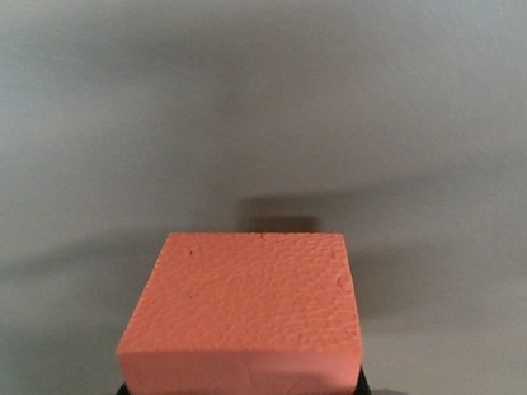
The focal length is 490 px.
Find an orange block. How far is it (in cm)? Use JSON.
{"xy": [239, 352], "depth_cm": 11.8}
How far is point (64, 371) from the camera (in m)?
0.234
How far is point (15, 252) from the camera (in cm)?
21.1
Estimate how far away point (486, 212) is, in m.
0.190
